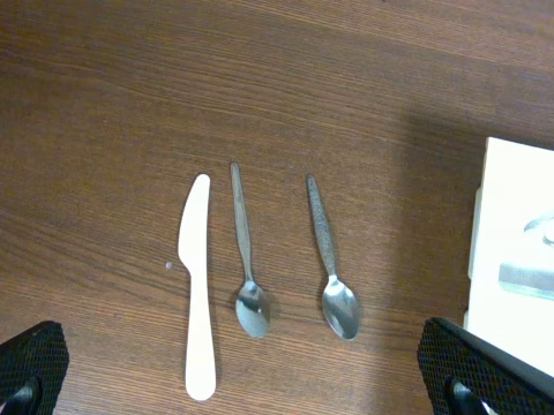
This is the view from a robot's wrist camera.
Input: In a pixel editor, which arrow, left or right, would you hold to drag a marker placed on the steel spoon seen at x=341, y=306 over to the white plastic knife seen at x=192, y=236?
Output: left
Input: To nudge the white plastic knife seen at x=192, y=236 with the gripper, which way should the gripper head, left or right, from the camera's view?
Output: left
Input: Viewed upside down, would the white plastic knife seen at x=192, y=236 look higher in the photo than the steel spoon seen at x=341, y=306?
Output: no
